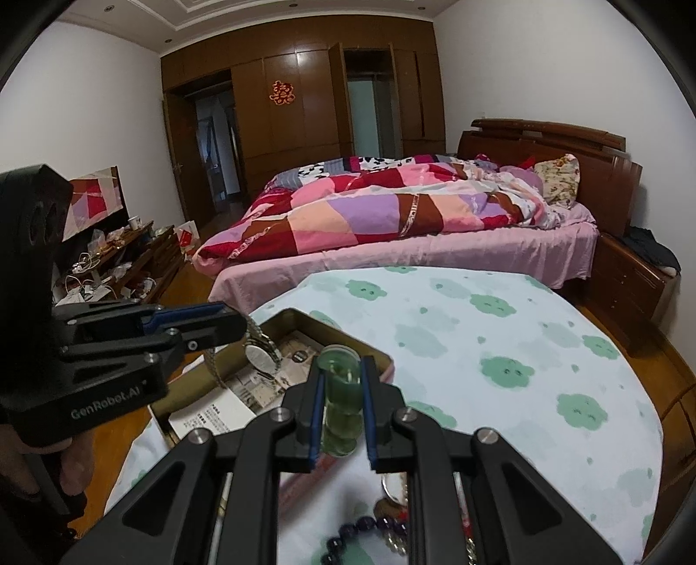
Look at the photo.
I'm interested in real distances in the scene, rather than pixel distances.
Input: Compute the norm of the vector from the spot at (x=199, y=89) to the spot at (x=414, y=254).
Output: The real-world distance between the spot at (x=199, y=89) and the spot at (x=414, y=254) is approximately 385 cm.
Input: quick check: the spot at (x=208, y=400) or the spot at (x=419, y=74) closer to cam?
Output: In this photo, of the spot at (x=208, y=400) and the spot at (x=419, y=74), the one closer to the camera is the spot at (x=208, y=400).
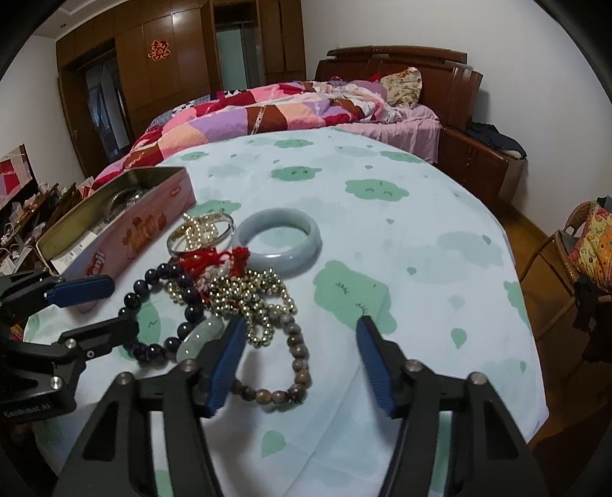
Input: Compute the norm of the vector from the spot at (x=194, y=184) to the spot at (x=291, y=239).
Output: The real-world distance between the spot at (x=194, y=184) and the spot at (x=291, y=239) is approximately 20 cm.
Input: quick check: the spot at (x=255, y=130) or the spot at (x=291, y=239) closer to cam?
Output: In this photo, of the spot at (x=255, y=130) and the spot at (x=291, y=239), the one closer to the camera is the spot at (x=291, y=239).
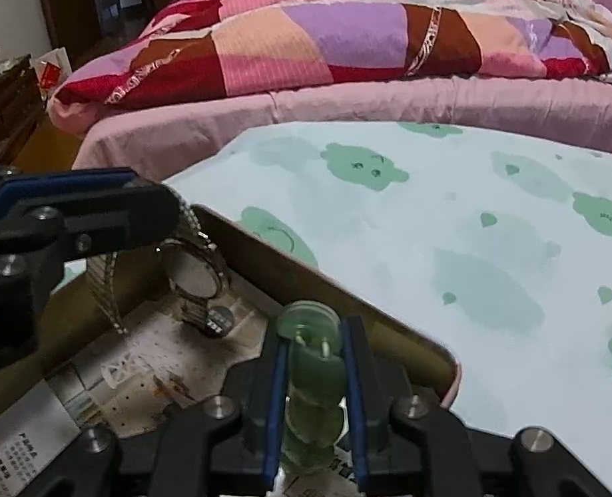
Input: Compute the norm of the vector from the spot at (x=600, y=269) to the spot at (x=127, y=442).
Output: The real-world distance between the spot at (x=600, y=269) and the spot at (x=127, y=442) is approximately 26 cm.
Input: quick check: the spot at (x=600, y=269) or the spot at (x=313, y=293) closer to cam?
Output: In this photo, of the spot at (x=600, y=269) and the spot at (x=313, y=293), the one closer to the camera is the spot at (x=313, y=293).
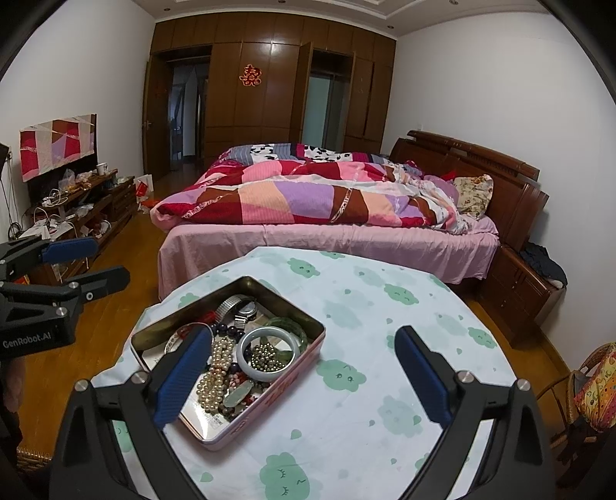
Input: Compute the norm of the vector from the spot at (x=331, y=153) to the spot at (x=458, y=240).
Output: The real-world distance between the spot at (x=331, y=153) and the spot at (x=458, y=240) is approximately 151 cm.
Input: quick check: the spot at (x=365, y=458) or the spot at (x=120, y=272) closer to cam?
Output: In this photo, of the spot at (x=365, y=458) and the spot at (x=120, y=272), the one closer to the camera is the spot at (x=120, y=272).
